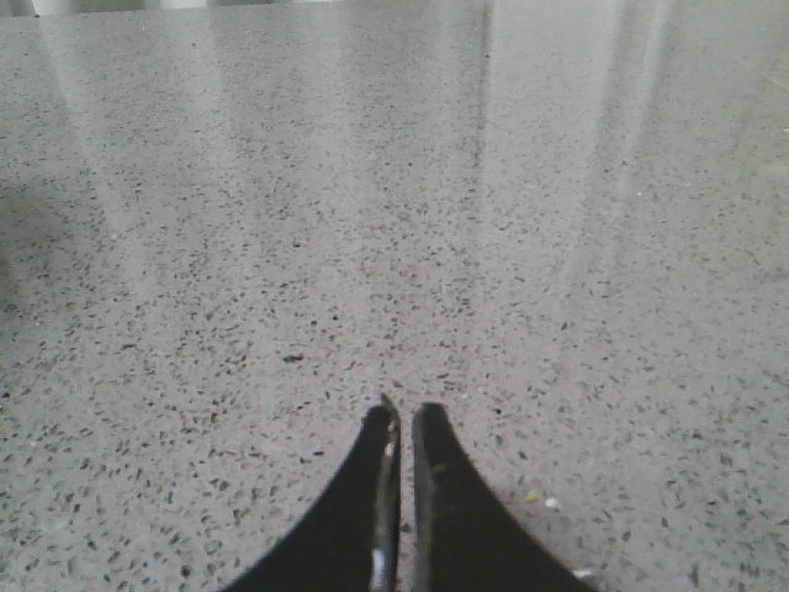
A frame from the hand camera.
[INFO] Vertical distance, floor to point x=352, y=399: 0 millimetres
